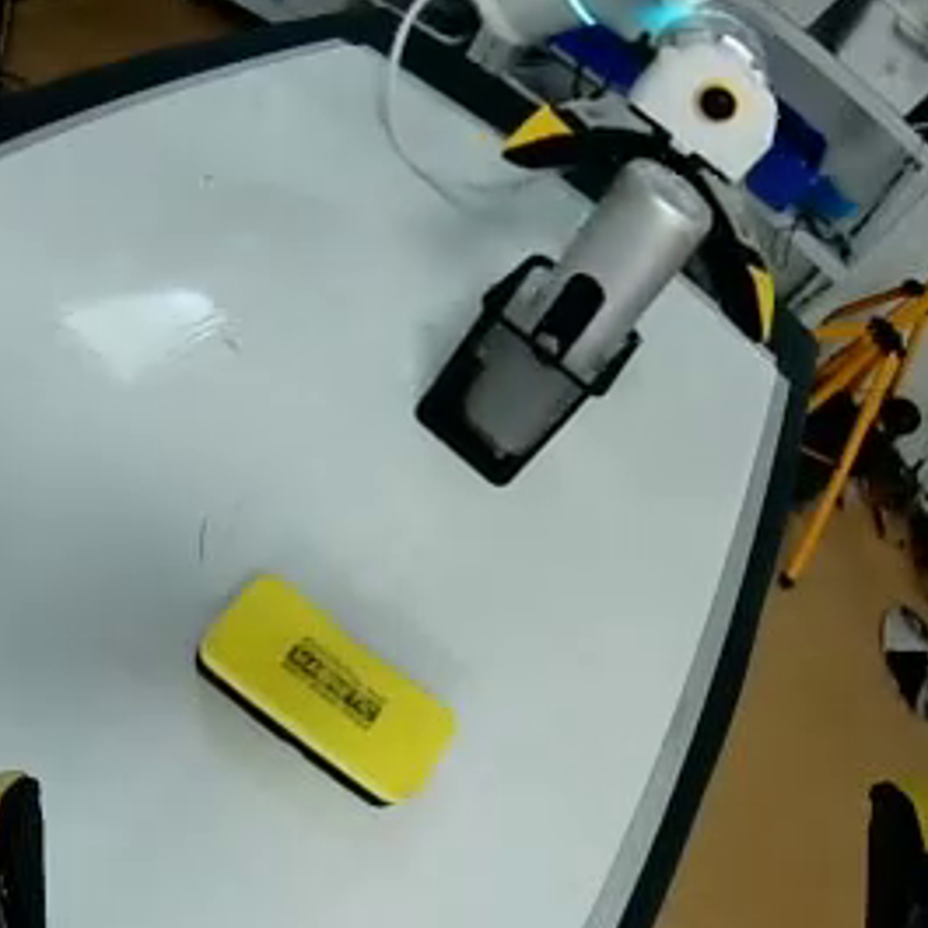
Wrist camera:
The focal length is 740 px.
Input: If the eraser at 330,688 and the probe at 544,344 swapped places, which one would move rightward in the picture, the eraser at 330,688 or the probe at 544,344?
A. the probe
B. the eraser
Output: B.
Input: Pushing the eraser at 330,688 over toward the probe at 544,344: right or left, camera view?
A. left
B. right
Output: B.
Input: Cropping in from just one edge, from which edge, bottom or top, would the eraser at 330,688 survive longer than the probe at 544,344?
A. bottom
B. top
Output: B.
